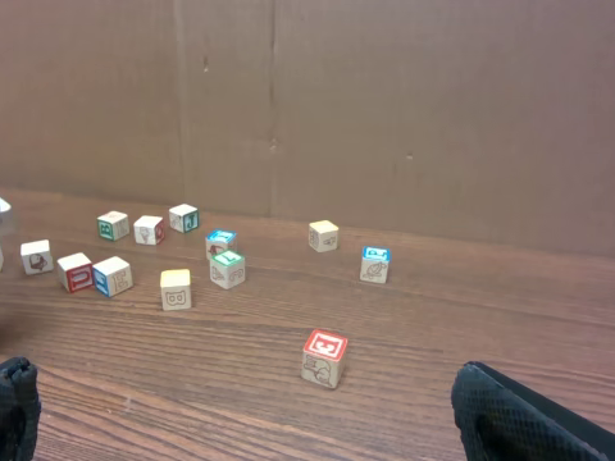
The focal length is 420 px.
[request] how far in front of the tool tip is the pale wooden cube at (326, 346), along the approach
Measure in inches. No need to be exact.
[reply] Looks like 8 in.
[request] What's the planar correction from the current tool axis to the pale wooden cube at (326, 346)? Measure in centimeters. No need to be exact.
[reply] Move the gripper 6 cm right and 15 cm down.
